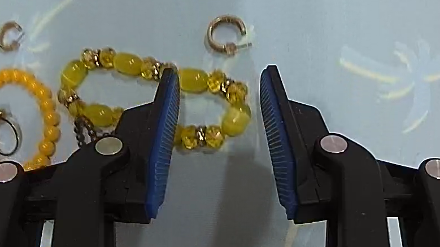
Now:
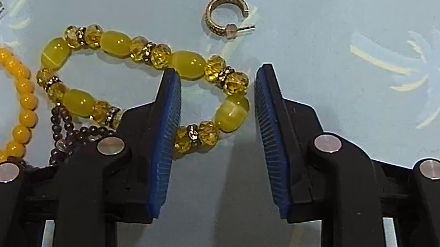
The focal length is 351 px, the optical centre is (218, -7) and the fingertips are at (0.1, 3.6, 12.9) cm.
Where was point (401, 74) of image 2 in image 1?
[387, 83]
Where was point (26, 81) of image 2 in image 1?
[48, 100]
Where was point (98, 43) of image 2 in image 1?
[112, 63]
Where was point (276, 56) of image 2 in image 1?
[277, 62]
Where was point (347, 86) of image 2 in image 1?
[338, 95]
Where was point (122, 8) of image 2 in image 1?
[133, 31]
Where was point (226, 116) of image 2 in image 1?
[230, 121]
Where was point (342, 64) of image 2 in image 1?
[333, 74]
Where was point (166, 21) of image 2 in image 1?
[172, 42]
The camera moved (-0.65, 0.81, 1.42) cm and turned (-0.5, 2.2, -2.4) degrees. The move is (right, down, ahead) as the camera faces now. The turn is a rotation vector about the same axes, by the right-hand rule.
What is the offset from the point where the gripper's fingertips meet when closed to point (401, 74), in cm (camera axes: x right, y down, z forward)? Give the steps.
In image 1: (387, 83)
Lens distortion: too large to triangulate
Estimated depth: about 12.1 cm
Right of the camera: about 7.1 cm
Down from the camera: about 3.1 cm
From the fingertips = (right, down, depth) - fingertips = (7.1, 3.1, 12.1) - (0.1, 3.6, 12.9) = (7.0, -0.5, -0.8) cm
Between the fingers? no
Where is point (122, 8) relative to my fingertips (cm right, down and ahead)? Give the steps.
In image 1: (133, 31)
Lens distortion: too large to triangulate
Estimated depth: about 14.9 cm
Right of the camera = (x - centre x) * depth / focal length = (122 - 218) * 14.9 / 351 = -4.1 cm
Down from the camera = (y - centre y) * depth / focal length = (8 - (-7)) * 14.9 / 351 = 0.6 cm
From the fingertips = (right, down, depth) - fingertips = (-4.1, 0.6, 14.9) - (0.1, 3.6, 12.9) = (-4.2, -3.0, 2.0) cm
Between the fingers? no
